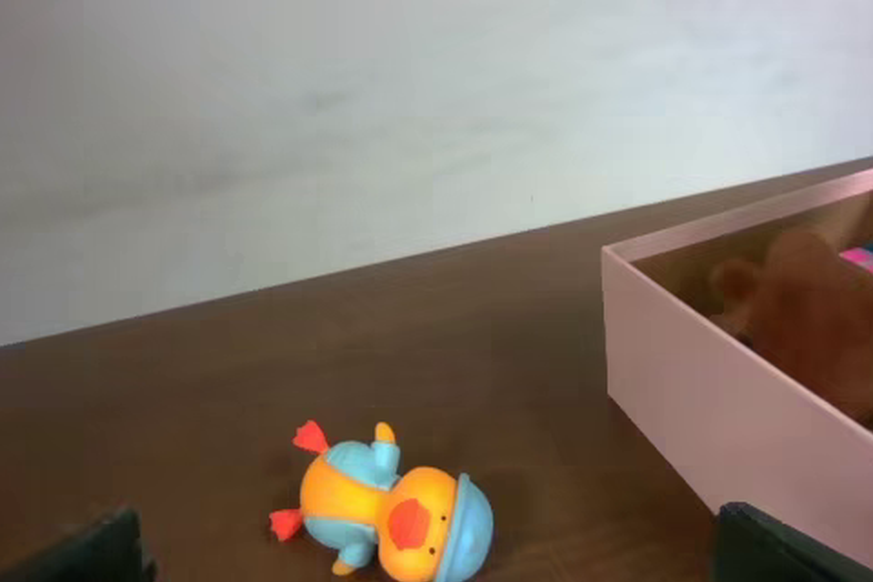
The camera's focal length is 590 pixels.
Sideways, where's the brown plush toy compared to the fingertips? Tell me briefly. Around 7.1 inches to the right.
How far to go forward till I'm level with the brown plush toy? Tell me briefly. Approx. 7.3 inches.
